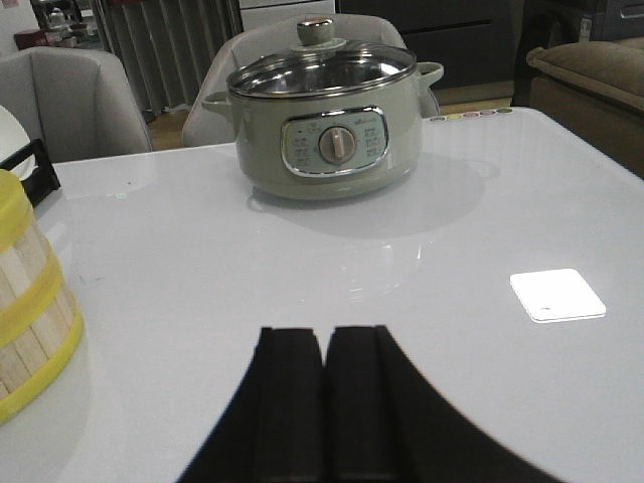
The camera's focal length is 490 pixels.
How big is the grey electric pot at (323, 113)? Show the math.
Physical size ≈ 25.7 cm
Edge pixels: (228, 77), (419, 153)
Apparent size = √((419 − 228)² + (153 − 77)²) = 206 px
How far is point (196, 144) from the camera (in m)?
0.899
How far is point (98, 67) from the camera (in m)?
0.932
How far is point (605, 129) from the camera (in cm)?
128.8
